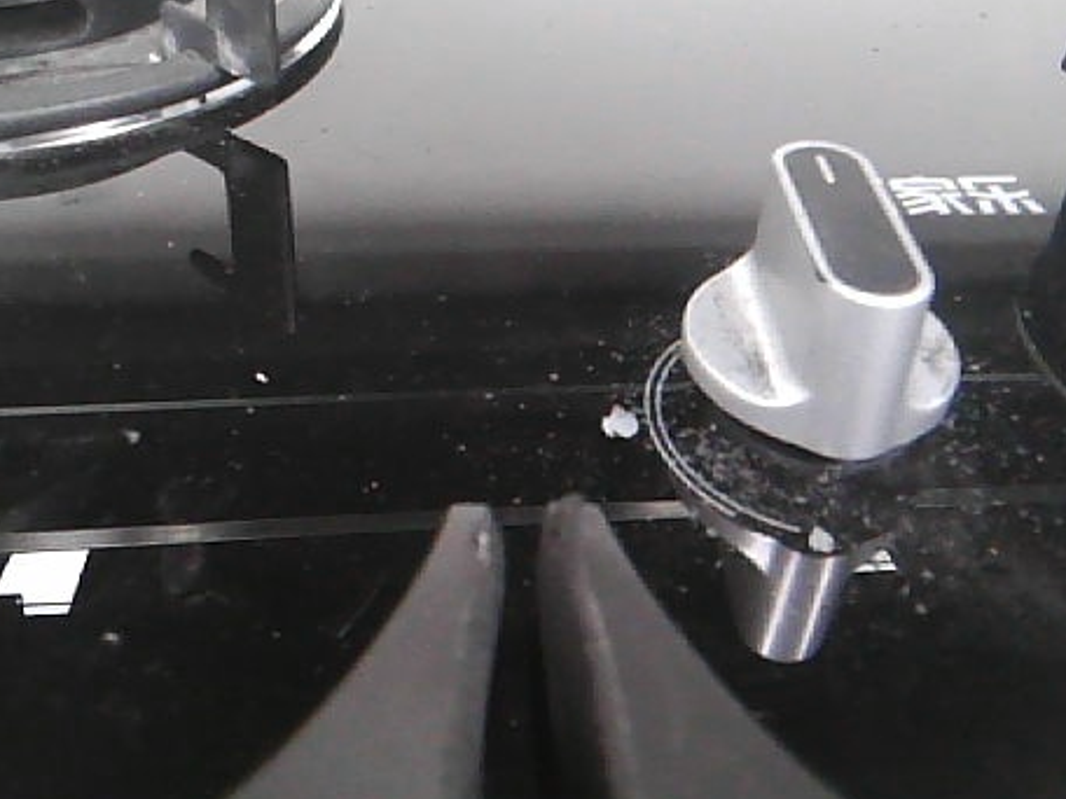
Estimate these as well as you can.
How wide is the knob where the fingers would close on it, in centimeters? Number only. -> 4.0
